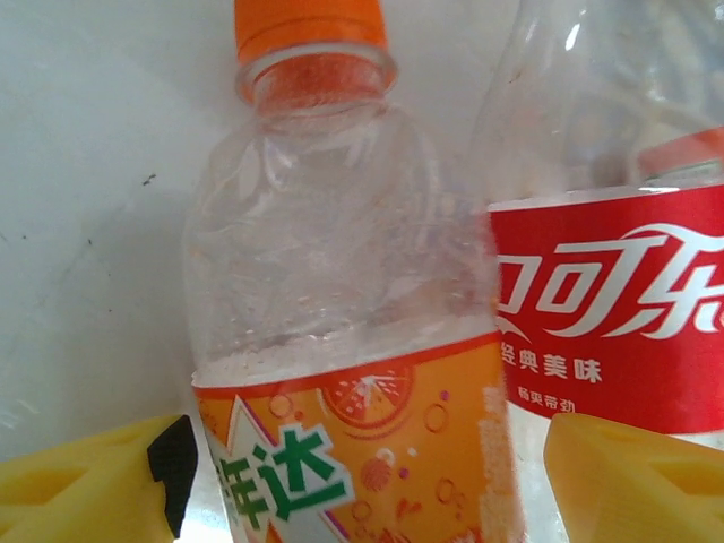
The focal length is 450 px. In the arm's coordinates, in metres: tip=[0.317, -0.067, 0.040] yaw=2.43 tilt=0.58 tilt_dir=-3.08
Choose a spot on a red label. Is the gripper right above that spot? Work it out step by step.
Red label: at (611, 329)
Going straight down, the gripper lands at: (370, 436)
Gap right in the image ≈ 0.037 m
Gap up in the image ≈ 0.024 m
Image right, in the arm's axes = (cos(yaw), sin(yaw)) = (cos(2.43), sin(2.43)) = (-0.757, 0.653)
Image up, in the arm's axes = (-sin(yaw), cos(yaw)) = (-0.653, -0.757)
Move = gap right · image right + gap up · image up = 0.037 · (-0.757, 0.653) + 0.024 · (-0.653, -0.757) = (-0.044, 0.006) m
Goal = tip + move = (0.317, -0.067) + (-0.044, 0.006) = (0.273, -0.061) m
Distance to move = √((-0.044)² + 0.006²) = 0.044 m
Lined up (within 0.02 m)? 0.044 ≥ 0.02, so no
